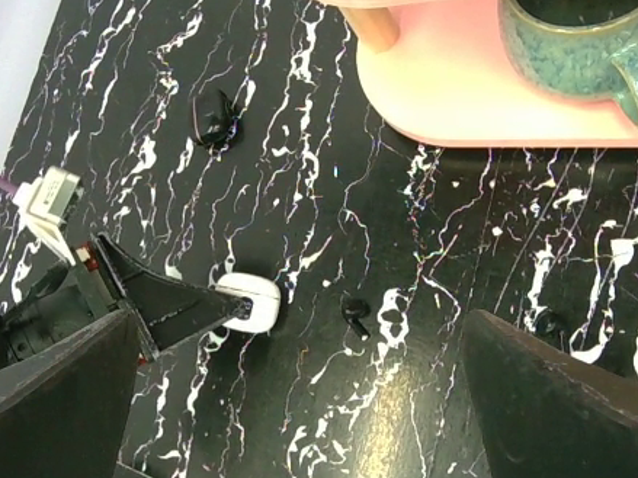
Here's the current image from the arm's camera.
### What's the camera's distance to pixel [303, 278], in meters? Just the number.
0.469

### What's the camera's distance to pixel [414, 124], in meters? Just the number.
0.433

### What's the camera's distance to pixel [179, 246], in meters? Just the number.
0.537

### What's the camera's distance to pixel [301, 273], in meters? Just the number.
0.471

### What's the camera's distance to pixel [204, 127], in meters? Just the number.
0.533

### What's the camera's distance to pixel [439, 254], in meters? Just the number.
0.425

